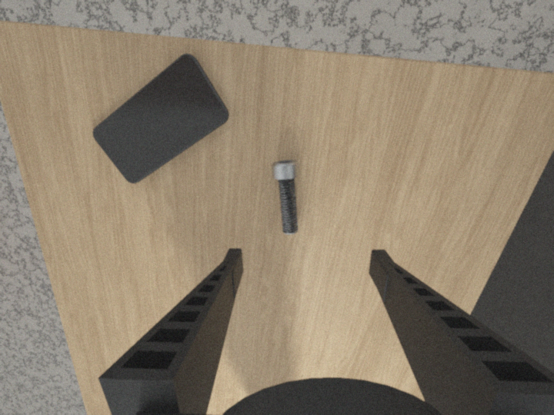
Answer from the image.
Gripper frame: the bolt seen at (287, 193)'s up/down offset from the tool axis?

Moving 0.5 centimeters up aligns it.

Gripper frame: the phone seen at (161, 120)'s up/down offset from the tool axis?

Moving 8.3 centimeters up aligns it.

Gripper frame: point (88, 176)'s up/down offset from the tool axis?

Moving 1.3 centimeters up aligns it.

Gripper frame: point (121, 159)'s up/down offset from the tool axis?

Moving 3.7 centimeters up aligns it.

